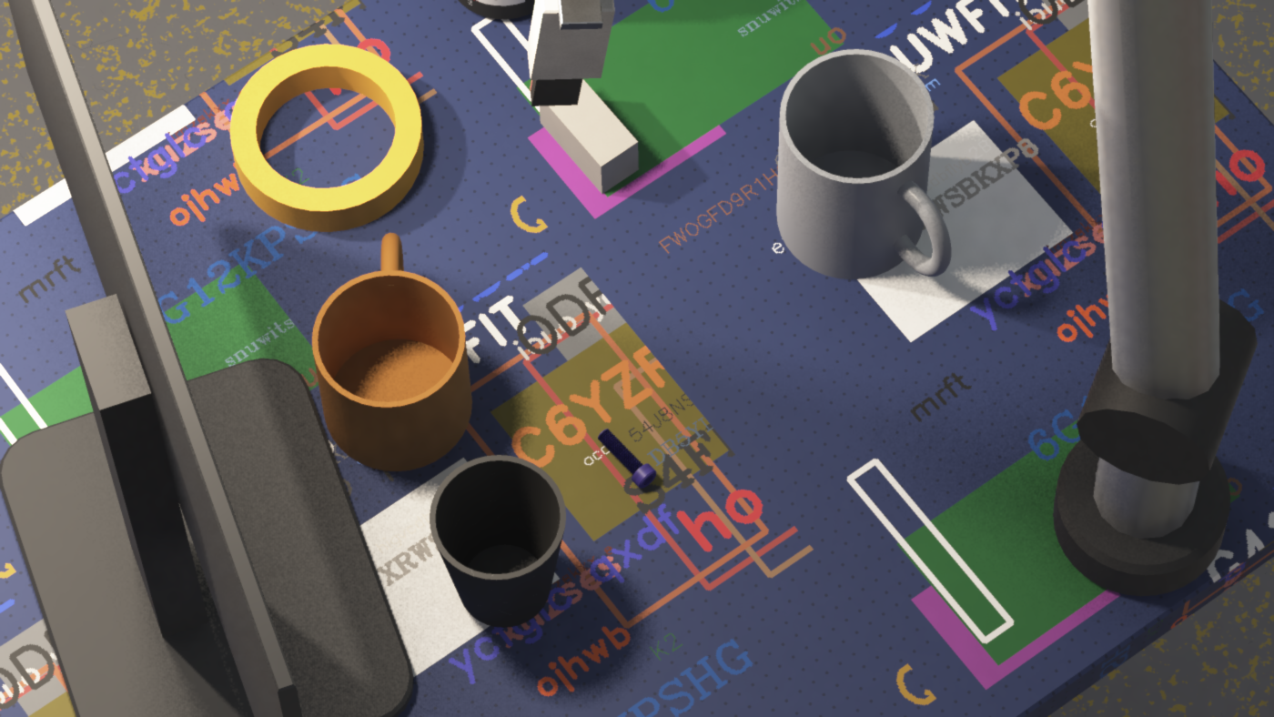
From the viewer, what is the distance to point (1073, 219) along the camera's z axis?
2413mm

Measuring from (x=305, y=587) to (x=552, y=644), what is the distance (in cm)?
13.2

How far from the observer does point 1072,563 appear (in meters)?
2.317

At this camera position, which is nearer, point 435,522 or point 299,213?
point 435,522

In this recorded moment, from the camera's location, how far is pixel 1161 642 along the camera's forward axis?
2956 millimetres

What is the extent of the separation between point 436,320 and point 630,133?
0.155 m

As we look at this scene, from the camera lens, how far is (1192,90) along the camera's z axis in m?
1.916

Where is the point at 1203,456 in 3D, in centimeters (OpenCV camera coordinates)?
(27.3, 4.7, 215.6)

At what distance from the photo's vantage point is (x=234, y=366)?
2370mm

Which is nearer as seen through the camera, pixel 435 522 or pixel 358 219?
pixel 435 522

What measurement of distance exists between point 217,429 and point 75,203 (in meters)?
0.165

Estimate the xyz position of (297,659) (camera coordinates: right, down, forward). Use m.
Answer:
(-0.175, 0.154, 2.294)

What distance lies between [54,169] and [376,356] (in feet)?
2.645

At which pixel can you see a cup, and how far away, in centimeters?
[500,537], 232.1 centimeters

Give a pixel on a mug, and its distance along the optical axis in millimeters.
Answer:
[392,367], 2374 millimeters

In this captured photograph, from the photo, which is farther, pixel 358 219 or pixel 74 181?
pixel 358 219

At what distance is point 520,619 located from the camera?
2.302 meters

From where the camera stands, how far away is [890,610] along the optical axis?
2313 millimetres

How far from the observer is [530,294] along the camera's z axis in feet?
7.864
